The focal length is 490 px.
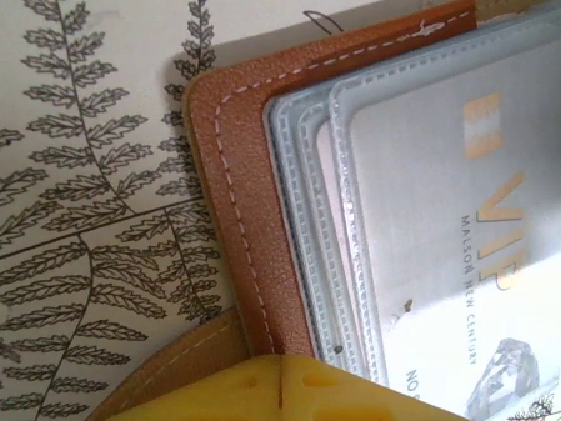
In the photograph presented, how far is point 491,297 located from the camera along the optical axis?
0.108 metres

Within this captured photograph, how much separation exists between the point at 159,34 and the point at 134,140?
1.6 cm

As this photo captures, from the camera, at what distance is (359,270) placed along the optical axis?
0.089 meters

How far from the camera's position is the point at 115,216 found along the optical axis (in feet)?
0.242

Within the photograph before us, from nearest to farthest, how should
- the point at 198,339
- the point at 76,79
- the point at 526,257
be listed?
1. the point at 76,79
2. the point at 198,339
3. the point at 526,257

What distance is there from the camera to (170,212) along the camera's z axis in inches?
3.07

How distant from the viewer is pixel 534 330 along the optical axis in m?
0.121

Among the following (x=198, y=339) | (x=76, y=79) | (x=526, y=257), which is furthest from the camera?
(x=526, y=257)

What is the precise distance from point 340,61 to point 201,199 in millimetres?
32

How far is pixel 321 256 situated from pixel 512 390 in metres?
0.075

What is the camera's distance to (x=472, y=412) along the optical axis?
0.394 feet

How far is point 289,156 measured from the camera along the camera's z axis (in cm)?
7.8

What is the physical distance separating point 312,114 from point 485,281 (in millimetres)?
57

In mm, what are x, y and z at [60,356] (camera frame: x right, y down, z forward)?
(-35, 23, 77)

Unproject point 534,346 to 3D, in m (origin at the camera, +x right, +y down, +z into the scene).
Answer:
(0.064, 0.034, 0.123)

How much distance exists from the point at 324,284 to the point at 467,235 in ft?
0.106

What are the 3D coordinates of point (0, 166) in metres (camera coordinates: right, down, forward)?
(-0.038, -0.006, 0.064)

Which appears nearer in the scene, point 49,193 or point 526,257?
point 49,193

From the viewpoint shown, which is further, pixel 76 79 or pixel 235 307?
pixel 235 307

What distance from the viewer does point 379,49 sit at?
3.21 inches

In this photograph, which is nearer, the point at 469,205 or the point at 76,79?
the point at 76,79

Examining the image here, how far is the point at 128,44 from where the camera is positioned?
6.7 centimetres
